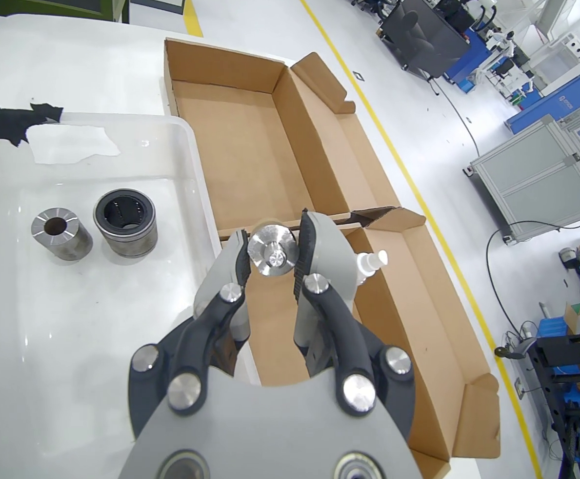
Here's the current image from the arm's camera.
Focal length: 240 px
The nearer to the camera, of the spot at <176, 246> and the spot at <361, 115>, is the spot at <176, 246>.
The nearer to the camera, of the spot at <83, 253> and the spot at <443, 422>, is the spot at <83, 253>.
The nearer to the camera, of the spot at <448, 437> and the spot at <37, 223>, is the spot at <37, 223>.
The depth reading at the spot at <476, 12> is ninety-eight inches.
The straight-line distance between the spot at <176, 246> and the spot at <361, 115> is seventy-eight inches.
